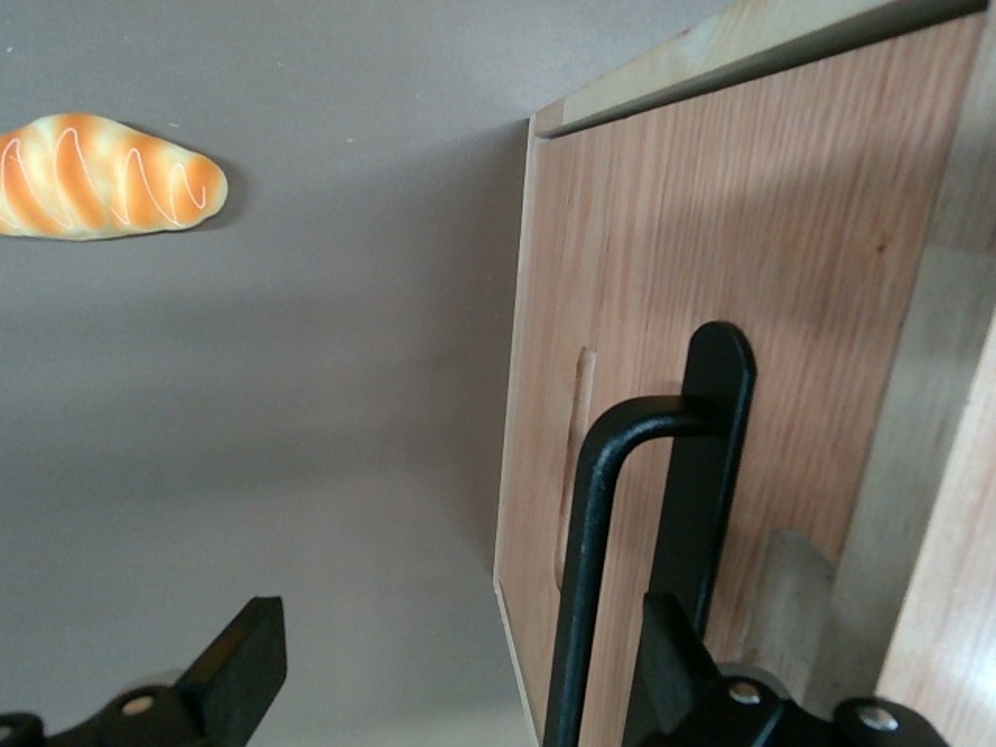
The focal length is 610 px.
> how far do I still have to push forward to be even with the striped orange bread roll
Measure in cm. Roughly is fine.
~17cm
> Give the horizontal offset in the image from the fingertips to the striped orange bread roll. Measure in cm. Roughly is fine.
20cm left
> Which one, up or down in the camera frame, makes the tool point straight at the striped orange bread roll?
up
